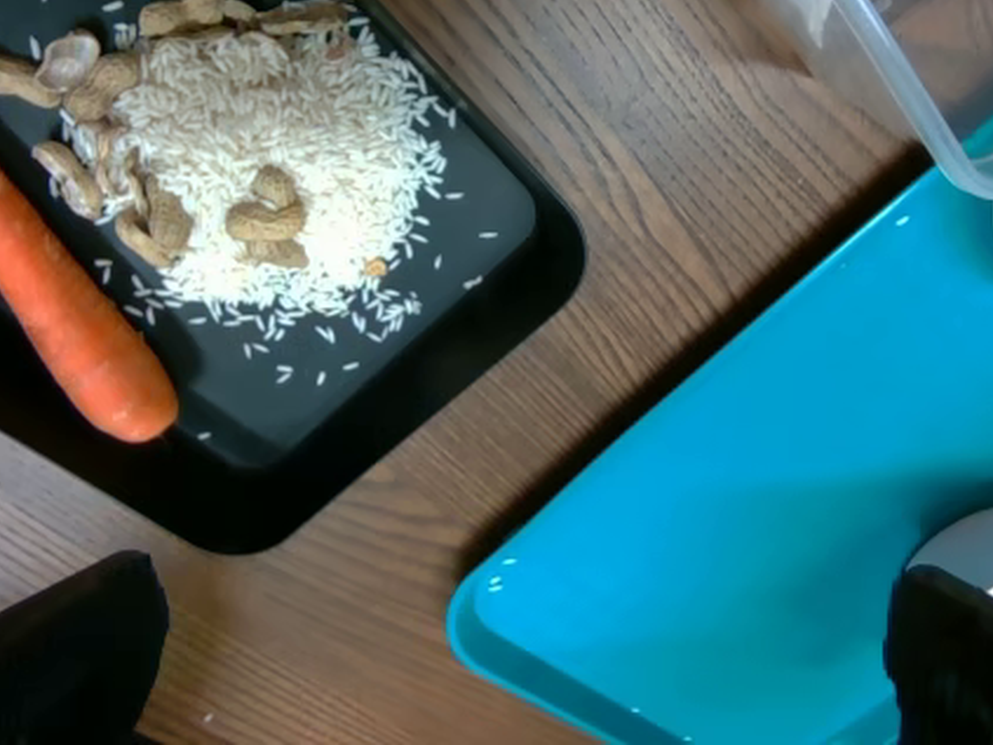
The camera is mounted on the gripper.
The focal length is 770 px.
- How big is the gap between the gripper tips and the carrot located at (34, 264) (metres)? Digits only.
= 0.226
